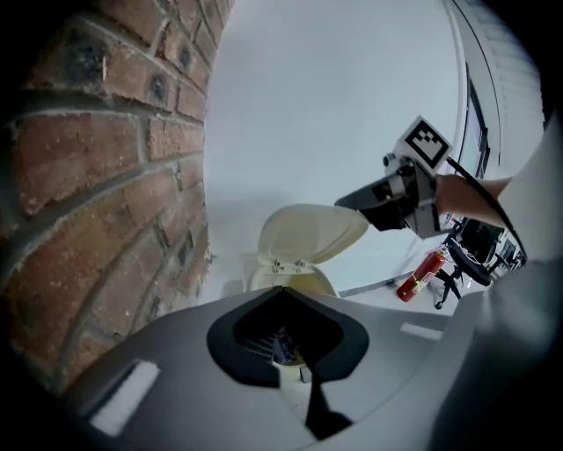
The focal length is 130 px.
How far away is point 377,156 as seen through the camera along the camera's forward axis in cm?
31.5

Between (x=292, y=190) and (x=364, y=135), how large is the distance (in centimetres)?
25.2

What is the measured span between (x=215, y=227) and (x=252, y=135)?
0.254 m

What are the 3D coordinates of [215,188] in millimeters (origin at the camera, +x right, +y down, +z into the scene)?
(-158, -87, 296)

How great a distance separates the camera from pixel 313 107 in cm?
23.6

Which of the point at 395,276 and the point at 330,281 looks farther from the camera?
the point at 395,276

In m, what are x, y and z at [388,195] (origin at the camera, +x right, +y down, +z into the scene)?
(0.141, -0.039, 0.146)

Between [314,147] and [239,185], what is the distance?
20.1 cm

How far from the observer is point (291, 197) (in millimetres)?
344

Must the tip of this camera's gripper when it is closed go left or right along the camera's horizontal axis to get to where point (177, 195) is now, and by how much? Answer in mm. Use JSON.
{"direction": "left", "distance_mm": 170}

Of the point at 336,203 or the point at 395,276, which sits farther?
the point at 395,276

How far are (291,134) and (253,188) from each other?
6.05 inches

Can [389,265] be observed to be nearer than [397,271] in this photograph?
Yes

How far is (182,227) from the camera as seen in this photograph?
0.653 ft

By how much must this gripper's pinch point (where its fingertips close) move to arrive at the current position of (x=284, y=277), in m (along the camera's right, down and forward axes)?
(0.002, 0.114, 0.294)

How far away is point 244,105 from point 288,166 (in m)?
0.168

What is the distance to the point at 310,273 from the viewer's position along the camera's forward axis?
35.6 centimetres

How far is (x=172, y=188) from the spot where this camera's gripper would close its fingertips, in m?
0.203

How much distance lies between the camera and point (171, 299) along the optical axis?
150 mm

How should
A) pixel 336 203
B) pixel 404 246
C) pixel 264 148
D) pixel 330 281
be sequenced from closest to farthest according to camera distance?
pixel 336 203 → pixel 264 148 → pixel 330 281 → pixel 404 246

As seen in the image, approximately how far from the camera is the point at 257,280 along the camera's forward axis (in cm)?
29.6

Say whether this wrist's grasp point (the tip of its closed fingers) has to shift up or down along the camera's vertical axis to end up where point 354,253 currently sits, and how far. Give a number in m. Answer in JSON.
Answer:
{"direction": "down", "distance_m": 0.066}

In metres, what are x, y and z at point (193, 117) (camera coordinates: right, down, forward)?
(-0.150, -0.183, 0.164)

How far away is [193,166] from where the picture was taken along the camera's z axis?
0.214 metres

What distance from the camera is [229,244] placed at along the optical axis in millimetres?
386

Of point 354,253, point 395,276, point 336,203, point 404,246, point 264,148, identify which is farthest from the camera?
point 395,276

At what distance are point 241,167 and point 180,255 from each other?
0.221 metres
